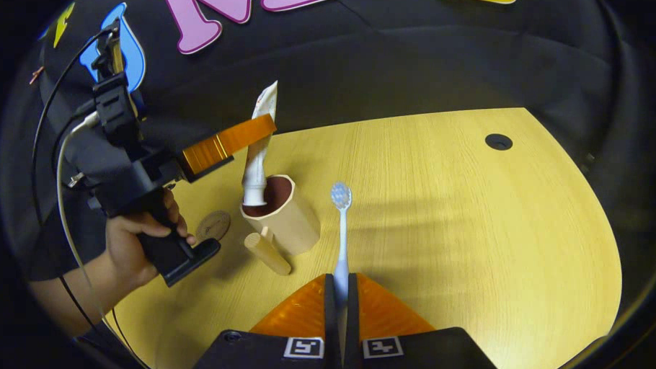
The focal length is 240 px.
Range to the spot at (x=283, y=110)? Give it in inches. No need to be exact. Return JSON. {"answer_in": 20}
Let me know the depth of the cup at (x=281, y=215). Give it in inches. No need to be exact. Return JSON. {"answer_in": 10}
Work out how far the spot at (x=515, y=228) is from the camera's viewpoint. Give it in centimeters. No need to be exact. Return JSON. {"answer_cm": 21}
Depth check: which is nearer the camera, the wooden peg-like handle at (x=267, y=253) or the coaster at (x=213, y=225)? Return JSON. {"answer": "wooden peg-like handle"}
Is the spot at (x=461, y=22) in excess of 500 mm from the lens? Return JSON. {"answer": false}
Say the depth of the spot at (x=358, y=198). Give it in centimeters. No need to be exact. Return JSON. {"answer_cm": 34}
